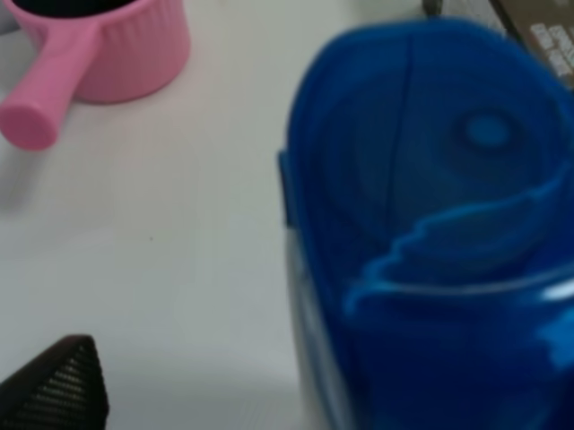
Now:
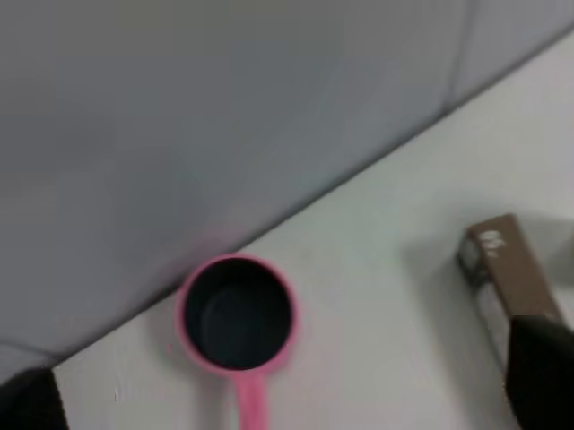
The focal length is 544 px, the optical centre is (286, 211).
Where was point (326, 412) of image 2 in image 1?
[242, 175]
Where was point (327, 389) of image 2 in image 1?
[248, 154]
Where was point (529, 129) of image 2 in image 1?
out of view
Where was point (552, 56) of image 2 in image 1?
out of view
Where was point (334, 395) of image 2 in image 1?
[256, 160]
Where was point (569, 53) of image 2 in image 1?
out of view
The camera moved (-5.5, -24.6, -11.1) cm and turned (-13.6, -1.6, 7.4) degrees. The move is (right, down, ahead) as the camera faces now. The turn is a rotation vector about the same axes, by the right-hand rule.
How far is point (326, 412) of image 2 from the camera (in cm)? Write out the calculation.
Same point in image 1: (242, 175)
Lens distortion: small
Corrected for the turn = (242, 175) rotated by (13.6, 1.6, -7.4) degrees = (243, 47)
Disparity in y = 47 − 412 = -365 px
Pixels from centre = 47 − 211 = -164 px
Depth = (focal length × move down − pixels from centre × move ahead) ÷ disparity = (544 × (-24.6) − (-164) × (-11.1)) ÷ (-365) = (-13382.4 − 1820.4) ÷ (-365) = -15202.8 ÷ (-365) = 41.7 cm
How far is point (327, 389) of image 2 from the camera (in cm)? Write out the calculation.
Same point in image 1: (248, 154)
Lens distortion: small
Corrected for the turn = (248, 154) rotated by (13.6, 1.6, -7.4) degrees = (246, 23)
Disparity in y = 23 − 389 = -366 px
Pixels from centre = 23 − 211 = -188 px
Depth = (focal length × move down − pixels from centre × move ahead) ÷ disparity = (544 × (-24.6) − (-188) × (-11.1)) ÷ (-366) = (-13382.4 − 2086.8) ÷ (-366) = -15469.2 ÷ (-366) = 42.3 cm
